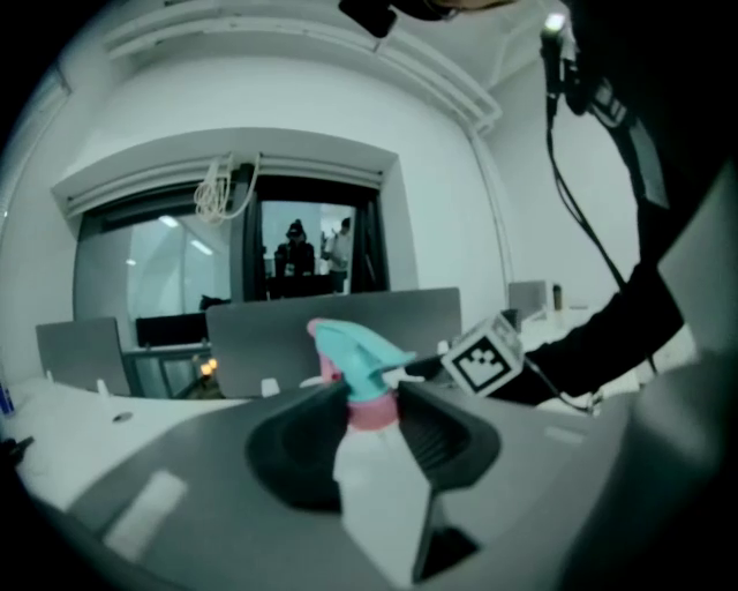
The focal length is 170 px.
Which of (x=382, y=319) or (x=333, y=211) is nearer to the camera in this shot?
(x=382, y=319)

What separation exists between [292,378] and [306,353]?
7.5 cm

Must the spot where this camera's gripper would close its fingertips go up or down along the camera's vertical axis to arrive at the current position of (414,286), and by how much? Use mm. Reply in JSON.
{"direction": "up", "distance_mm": 95}

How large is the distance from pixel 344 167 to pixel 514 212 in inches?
66.28

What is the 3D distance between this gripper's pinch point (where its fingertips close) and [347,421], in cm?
4.2

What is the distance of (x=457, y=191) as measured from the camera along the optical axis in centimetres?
104.9

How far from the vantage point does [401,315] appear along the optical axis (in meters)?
0.517

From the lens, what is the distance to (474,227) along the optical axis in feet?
3.614

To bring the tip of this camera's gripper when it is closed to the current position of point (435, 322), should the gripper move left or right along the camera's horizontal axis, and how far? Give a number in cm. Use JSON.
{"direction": "right", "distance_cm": 21.3}

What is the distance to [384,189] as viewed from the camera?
0.968 m

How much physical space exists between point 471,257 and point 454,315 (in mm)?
631

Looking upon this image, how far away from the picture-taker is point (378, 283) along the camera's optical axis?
3.417 feet

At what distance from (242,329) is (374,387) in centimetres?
39.7

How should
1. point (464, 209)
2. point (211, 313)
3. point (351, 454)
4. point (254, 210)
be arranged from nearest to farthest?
1. point (351, 454)
2. point (211, 313)
3. point (254, 210)
4. point (464, 209)

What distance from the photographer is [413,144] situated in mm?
891

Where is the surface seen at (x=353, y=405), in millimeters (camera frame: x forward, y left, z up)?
(103, 11, -73)

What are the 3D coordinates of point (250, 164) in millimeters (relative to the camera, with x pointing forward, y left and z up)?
(675, 632, 692)

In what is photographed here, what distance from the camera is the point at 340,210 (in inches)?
48.59

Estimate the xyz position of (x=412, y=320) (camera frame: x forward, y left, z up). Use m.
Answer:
(0.532, -0.130, -0.078)

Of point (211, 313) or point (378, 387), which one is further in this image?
point (211, 313)

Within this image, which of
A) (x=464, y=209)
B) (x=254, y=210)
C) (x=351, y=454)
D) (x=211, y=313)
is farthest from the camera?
(x=464, y=209)

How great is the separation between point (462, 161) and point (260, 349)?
1878 mm

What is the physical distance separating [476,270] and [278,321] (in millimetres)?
1170

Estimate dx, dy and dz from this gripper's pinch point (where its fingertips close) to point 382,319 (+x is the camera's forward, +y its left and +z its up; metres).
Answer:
(0.382, -0.025, -0.015)

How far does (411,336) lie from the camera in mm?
531

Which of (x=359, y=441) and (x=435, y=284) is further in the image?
(x=435, y=284)

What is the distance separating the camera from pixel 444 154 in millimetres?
1053
